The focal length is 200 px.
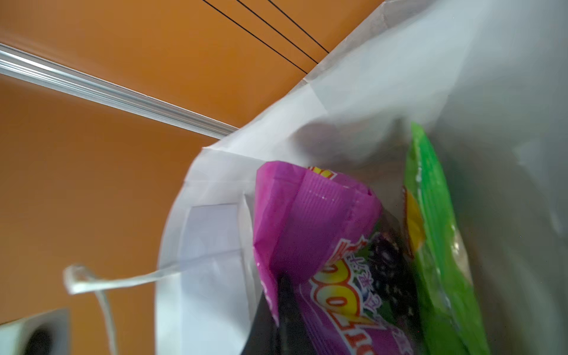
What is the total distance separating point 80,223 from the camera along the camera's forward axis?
44.1 centimetres

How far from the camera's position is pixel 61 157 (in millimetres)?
452

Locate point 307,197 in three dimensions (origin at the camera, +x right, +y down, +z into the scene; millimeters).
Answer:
(14, 11, 89)

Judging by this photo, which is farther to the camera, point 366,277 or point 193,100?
point 193,100

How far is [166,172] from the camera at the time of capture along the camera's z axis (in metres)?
0.580

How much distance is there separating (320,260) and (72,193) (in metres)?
0.594

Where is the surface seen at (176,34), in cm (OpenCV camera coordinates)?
(-21.5, -27.7, 42.6)

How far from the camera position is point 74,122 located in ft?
1.588

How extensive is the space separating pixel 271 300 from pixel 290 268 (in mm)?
23

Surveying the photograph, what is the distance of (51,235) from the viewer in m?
0.409

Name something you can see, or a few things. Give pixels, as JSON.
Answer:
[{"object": "green packet", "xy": [436, 230]}, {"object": "magenta packet", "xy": [307, 221]}]

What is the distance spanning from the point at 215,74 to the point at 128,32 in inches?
7.39

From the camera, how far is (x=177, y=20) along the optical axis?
1.322 feet

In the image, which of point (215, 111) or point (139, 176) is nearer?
point (139, 176)

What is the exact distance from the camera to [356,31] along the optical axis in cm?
41.2

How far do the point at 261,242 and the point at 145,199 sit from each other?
0.564 metres

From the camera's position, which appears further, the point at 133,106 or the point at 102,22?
the point at 133,106

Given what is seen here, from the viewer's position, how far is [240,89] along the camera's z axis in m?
0.575
